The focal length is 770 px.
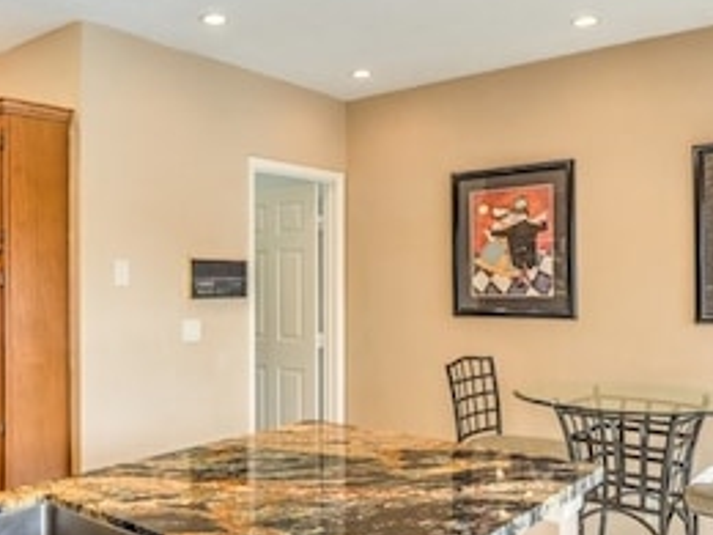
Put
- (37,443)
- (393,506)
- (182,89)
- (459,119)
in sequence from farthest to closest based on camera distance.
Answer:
(459,119) → (182,89) → (37,443) → (393,506)

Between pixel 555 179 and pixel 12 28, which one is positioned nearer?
pixel 12 28

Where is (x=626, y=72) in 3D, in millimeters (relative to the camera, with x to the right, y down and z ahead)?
(1320, -966, 3988)

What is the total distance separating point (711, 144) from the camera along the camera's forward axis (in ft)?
12.3

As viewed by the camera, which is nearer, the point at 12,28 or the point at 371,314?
the point at 12,28

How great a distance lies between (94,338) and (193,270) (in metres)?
0.68

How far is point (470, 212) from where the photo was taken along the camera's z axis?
14.6 ft

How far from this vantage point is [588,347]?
13.3 feet

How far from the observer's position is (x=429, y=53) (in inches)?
160

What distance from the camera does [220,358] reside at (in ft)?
13.1

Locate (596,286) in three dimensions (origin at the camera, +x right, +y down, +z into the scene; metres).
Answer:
(1.20, 0.10, 4.04)

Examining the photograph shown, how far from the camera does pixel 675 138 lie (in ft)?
12.6

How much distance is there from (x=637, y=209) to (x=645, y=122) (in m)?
0.43

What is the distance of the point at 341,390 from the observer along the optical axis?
16.1 ft

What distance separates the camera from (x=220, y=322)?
401cm

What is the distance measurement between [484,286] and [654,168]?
106 cm

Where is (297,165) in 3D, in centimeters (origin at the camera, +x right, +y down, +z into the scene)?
(-37, -60, 459)

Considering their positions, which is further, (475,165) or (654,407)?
(475,165)

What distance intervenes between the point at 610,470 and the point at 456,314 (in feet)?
4.90

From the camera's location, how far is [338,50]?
3.96 meters

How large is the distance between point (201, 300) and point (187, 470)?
6.79ft

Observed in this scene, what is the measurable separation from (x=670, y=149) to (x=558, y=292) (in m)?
0.88

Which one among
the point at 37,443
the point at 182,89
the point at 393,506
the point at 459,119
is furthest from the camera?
the point at 459,119
